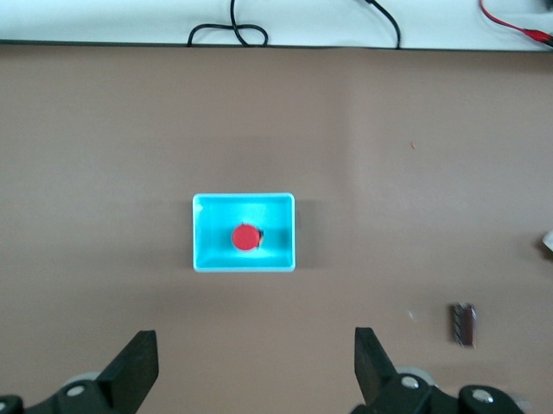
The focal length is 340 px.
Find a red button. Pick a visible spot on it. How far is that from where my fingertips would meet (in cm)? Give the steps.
Where the fingertips would meet: pixel (258, 337), depth: about 16.4 cm
Red button: pixel (246, 237), depth: about 46.5 cm
Forward = object depth - fingertip depth = 46.5 - 16.4 = 30.1 cm
Right of the fingertips: about -3.5 cm
Down from the fingertips: about -2.5 cm
Total distance = sqrt(forward^2 + right^2 + down^2) = sqrt(30.1^2 + (-3.5)^2 + (-2.5)^2) = 30.4 cm
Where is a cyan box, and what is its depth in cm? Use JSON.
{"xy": [200, 235], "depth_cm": 49.6}
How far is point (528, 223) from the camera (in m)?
0.538
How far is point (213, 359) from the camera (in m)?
0.541
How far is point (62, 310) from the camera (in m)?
0.545
